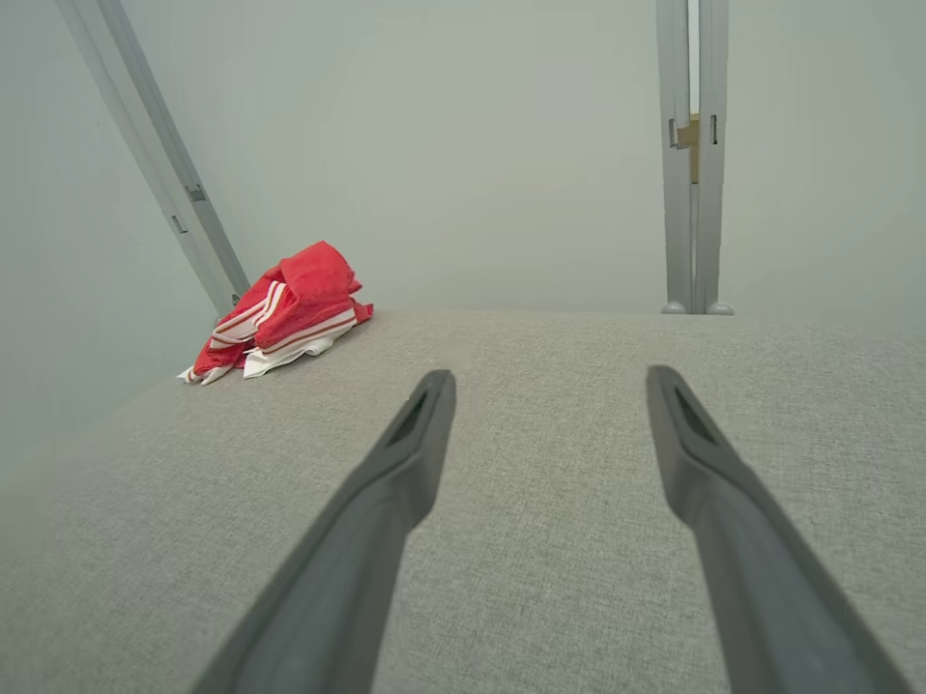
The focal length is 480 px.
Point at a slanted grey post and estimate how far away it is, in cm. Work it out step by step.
Location: (160, 144)
Opposite edges: (134, 159), (180, 137)
Apparent size = sqrt((180 - 134)^2 + (159 - 137)^2) = 51 px
Physical size: about 9.8 cm
Distance = focal length * physical size / apparent size = 480 * 9.8 / 51 = 92.2 cm
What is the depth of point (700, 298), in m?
0.725
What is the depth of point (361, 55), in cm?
72.9
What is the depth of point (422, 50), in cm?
69.0
